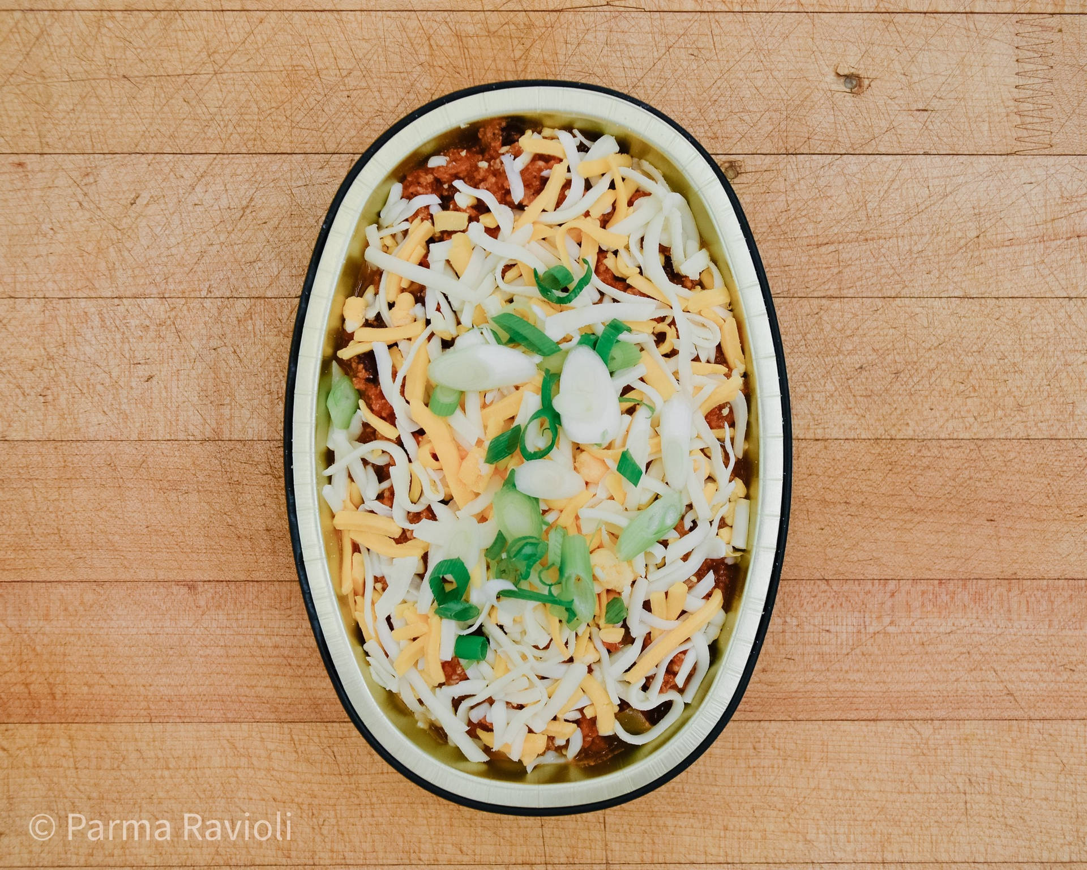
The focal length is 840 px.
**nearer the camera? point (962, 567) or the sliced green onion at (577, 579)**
The sliced green onion at (577, 579)

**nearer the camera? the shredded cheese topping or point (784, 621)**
The shredded cheese topping

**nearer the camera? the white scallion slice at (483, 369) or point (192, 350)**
The white scallion slice at (483, 369)

